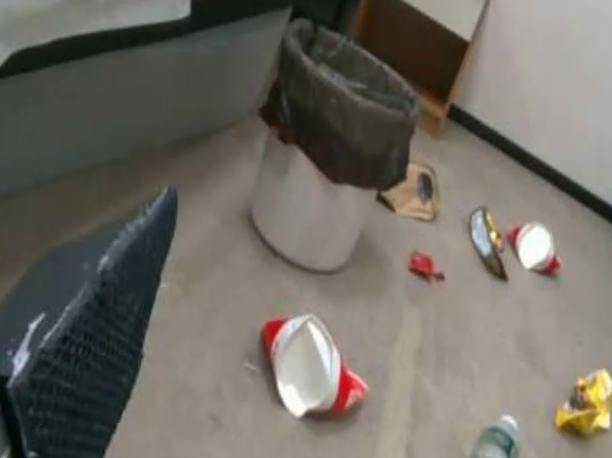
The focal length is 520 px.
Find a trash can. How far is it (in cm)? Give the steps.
Pixel: (341, 112)
Endpoints: (271, 133), (404, 173)
Apparent size = sqrt((404 - 271)^2 + (173 - 133)^2) = 139 px
True size ≈ 22.9 cm
Distance from the camera = focal length * true size / apparent size = 520 * 22.9 / 139 = 85.7 cm
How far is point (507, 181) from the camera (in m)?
1.798
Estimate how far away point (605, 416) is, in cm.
95.4
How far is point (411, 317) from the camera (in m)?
0.935
